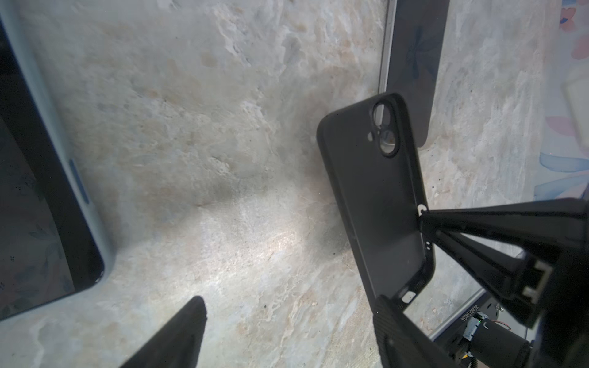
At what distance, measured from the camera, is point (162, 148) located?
4.73 inches

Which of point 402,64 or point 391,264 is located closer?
point 391,264

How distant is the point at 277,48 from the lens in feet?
0.461

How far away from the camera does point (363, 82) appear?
17.8 centimetres

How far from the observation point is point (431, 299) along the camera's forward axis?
0.290 m

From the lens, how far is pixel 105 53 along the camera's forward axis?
0.103m

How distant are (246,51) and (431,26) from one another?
0.179 m

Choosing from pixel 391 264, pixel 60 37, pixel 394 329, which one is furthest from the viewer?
pixel 391 264

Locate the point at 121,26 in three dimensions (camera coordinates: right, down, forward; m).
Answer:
(-0.085, -0.077, 0.104)

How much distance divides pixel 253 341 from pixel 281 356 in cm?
3.6

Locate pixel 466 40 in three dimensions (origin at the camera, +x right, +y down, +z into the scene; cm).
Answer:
(20.3, -15.9, 23.4)

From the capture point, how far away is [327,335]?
206 millimetres

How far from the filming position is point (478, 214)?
0.139 metres

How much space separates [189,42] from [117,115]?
55 millimetres

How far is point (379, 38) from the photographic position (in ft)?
0.585

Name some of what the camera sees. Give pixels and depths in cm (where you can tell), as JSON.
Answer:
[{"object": "counter", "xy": [223, 159], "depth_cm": 13.6}, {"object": "phone", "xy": [34, 207]}]

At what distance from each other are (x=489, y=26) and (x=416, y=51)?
159 mm

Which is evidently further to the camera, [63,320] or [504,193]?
[504,193]
